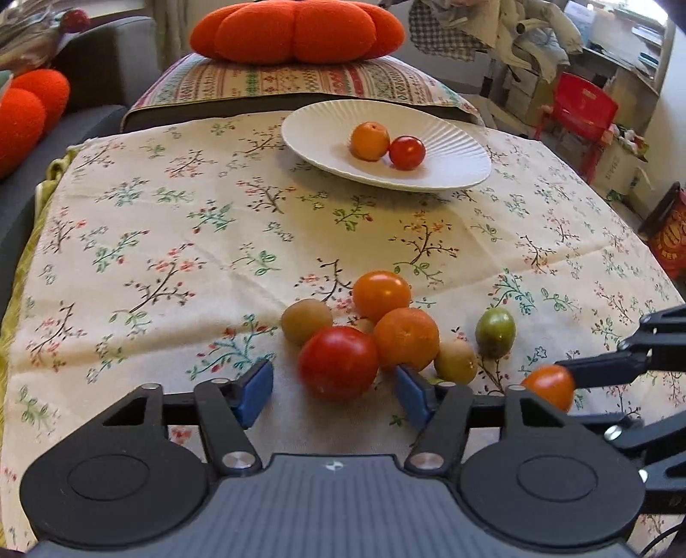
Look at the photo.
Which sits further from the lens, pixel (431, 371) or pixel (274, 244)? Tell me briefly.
Pixel (274, 244), I'd say.
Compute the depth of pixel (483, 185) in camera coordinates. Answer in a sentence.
Its depth is about 32.9 centimeters.
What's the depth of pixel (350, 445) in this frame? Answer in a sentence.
It's roughly 14.8 centimeters from the lens.
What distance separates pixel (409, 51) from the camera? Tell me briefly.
Roughly 156.4 centimeters.
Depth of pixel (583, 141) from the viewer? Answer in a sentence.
The depth is 115.7 centimeters.
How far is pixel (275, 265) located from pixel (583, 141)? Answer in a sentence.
That's roughly 183.6 centimeters.
